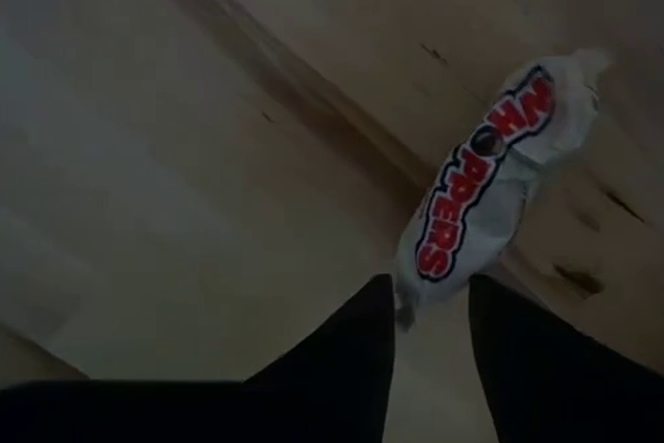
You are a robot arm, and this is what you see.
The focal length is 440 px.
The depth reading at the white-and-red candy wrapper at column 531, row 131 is 85 mm.
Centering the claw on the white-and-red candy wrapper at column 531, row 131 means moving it 16 mm right and 42 mm up.
